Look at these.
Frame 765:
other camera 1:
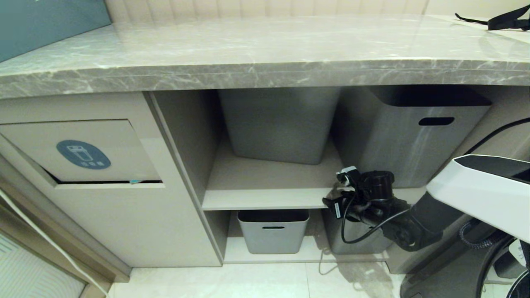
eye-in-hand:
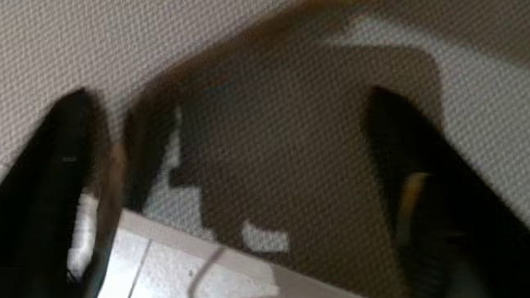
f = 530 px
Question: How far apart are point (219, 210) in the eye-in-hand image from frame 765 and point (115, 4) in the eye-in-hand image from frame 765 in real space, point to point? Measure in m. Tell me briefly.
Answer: roughly 0.057 m

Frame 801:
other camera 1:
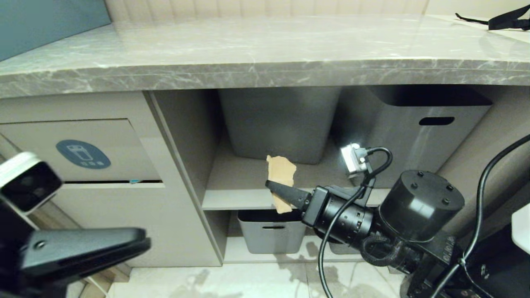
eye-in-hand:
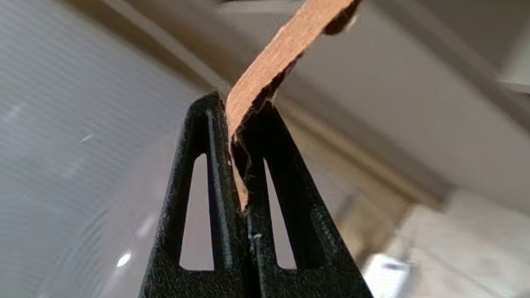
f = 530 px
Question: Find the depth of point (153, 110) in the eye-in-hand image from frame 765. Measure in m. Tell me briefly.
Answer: Estimated at 0.124 m.

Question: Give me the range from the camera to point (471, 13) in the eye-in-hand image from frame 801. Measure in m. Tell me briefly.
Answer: Roughly 0.399 m from the viewpoint.

